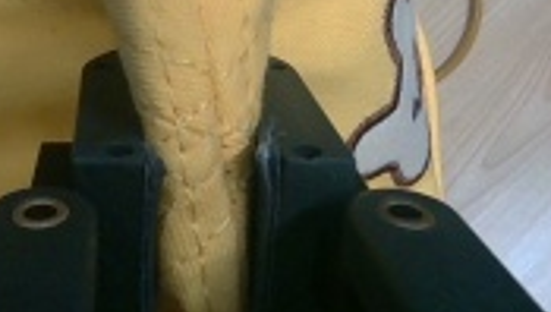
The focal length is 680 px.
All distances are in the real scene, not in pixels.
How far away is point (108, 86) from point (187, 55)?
0.66 inches

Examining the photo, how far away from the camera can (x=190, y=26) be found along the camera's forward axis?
8.6cm

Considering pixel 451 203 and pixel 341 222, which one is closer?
pixel 341 222

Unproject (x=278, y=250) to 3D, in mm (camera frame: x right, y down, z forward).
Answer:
(0, 11, 85)

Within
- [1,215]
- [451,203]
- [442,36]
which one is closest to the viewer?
[1,215]

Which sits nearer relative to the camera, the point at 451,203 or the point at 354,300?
the point at 354,300

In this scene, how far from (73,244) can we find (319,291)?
33mm

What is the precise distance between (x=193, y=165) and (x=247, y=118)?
10 mm

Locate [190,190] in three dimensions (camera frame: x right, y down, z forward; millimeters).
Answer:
(-11, 4, 86)

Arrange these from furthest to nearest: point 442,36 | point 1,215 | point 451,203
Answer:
point 442,36
point 451,203
point 1,215

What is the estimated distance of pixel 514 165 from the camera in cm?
39.0

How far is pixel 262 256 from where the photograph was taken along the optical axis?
0.086 metres

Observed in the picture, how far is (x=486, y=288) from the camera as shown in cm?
6.9

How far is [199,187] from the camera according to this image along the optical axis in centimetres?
8.7

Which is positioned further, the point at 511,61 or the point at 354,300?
the point at 511,61

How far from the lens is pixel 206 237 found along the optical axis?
87mm

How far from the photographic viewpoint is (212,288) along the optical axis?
88 millimetres

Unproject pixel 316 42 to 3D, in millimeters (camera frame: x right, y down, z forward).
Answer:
(8, -23, 143)

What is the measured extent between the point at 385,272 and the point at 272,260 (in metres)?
0.018

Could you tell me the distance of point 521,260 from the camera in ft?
1.226

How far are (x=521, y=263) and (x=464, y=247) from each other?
316 mm

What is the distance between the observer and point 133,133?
0.278ft
